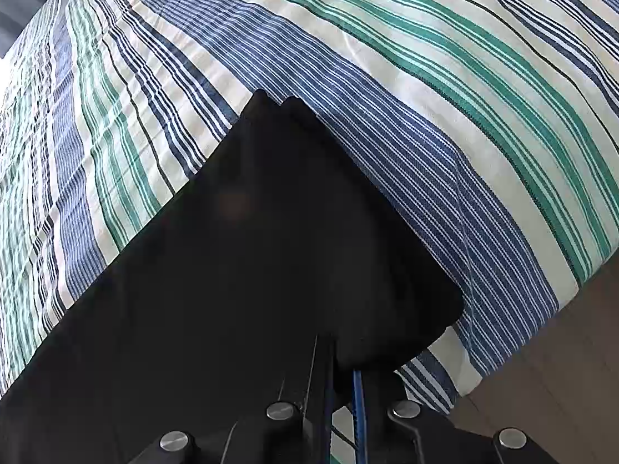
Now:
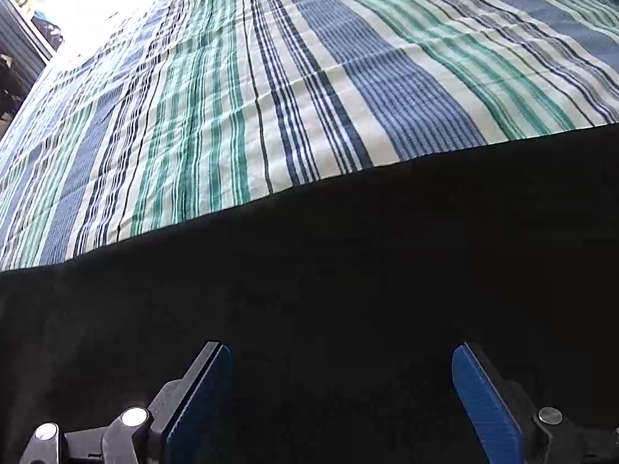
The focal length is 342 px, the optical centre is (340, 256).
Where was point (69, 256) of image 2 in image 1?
[0, 398]
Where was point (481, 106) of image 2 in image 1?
[103, 228]
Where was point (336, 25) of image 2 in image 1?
[62, 139]
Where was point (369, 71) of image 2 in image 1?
[66, 206]
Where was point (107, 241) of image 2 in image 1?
[8, 386]
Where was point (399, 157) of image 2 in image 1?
[73, 303]
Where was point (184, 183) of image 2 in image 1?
[19, 339]
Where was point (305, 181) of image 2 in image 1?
[49, 333]
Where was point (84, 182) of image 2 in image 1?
out of view
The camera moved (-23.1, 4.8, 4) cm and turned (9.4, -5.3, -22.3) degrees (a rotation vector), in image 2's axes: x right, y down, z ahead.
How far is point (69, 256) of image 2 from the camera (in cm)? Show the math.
In image 1: (0, 398)
Lens distortion: too large to triangulate
Depth ≈ 22.3 cm
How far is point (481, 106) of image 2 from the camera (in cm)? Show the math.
In image 1: (103, 228)
Lens distortion: too large to triangulate
Depth ≈ 18.9 cm
